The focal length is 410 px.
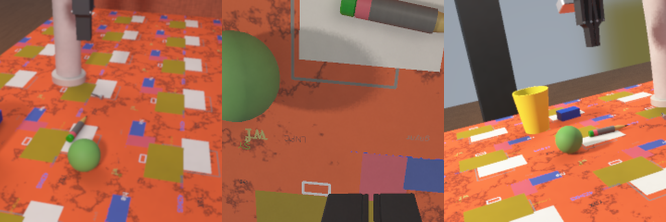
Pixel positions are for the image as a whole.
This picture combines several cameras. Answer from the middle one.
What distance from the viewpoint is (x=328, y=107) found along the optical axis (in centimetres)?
30.3

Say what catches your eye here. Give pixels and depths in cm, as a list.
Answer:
- ball (232,76): 24.4 cm
- marker (403,14): 25.8 cm

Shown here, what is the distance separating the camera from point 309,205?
1.106ft

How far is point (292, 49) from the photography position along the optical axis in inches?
11.45

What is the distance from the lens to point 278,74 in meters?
0.27
